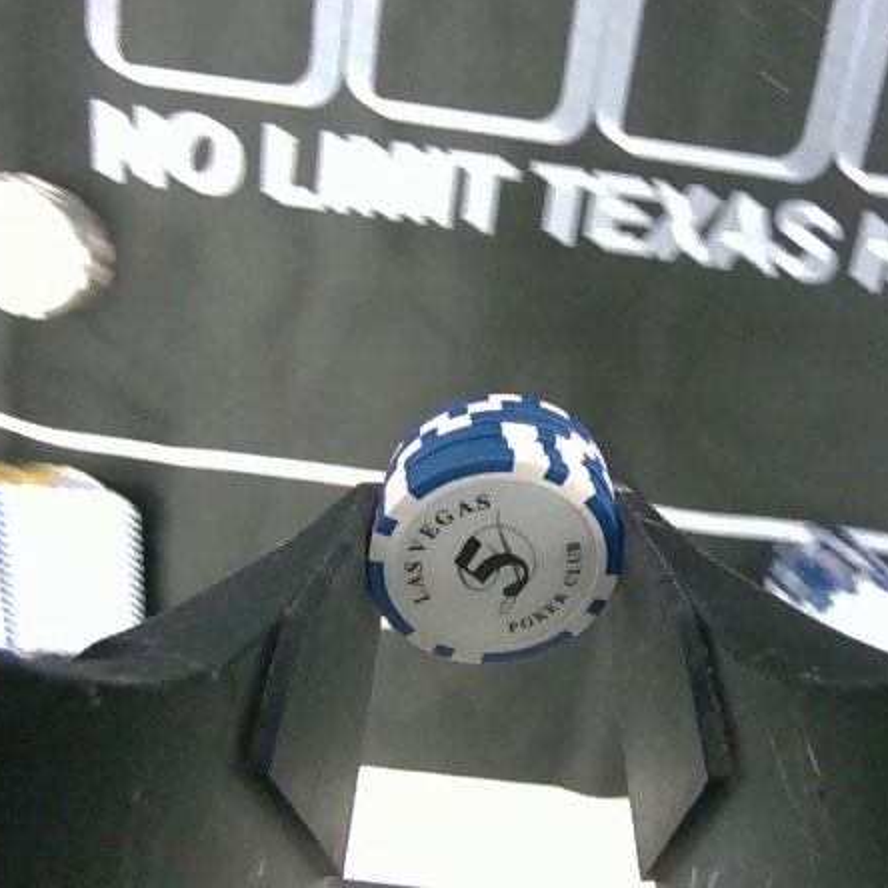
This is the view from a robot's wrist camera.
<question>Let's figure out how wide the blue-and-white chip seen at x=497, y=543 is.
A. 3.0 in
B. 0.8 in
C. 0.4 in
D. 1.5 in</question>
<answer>D</answer>
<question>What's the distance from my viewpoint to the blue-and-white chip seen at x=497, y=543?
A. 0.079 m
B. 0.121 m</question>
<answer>B</answer>
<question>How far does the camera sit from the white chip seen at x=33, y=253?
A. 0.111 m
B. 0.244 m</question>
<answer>B</answer>
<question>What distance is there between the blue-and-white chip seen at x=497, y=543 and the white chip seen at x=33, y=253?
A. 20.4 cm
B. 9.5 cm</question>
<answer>A</answer>
